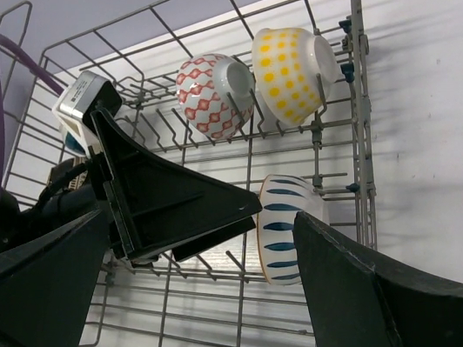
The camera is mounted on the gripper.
Side to side, the width of the red-patterned bowl is about 3.8 in.
Along the camera's viewing axis, the red-patterned bowl is 16.7 in out.
